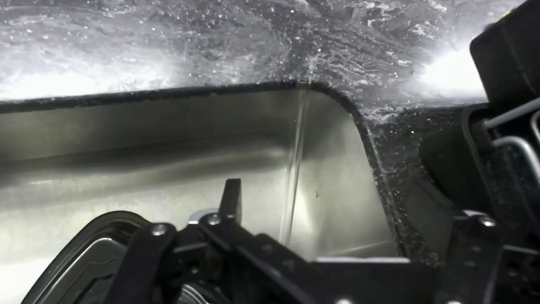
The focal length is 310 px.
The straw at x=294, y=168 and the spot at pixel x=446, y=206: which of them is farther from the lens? the straw at x=294, y=168
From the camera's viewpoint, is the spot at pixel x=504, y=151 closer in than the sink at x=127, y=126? yes
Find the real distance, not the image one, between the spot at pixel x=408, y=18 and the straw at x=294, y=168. 16.7 cm
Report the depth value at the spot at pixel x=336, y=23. 23.6 cm
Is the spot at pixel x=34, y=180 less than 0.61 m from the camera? yes
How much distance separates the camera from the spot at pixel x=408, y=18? 25.7 cm
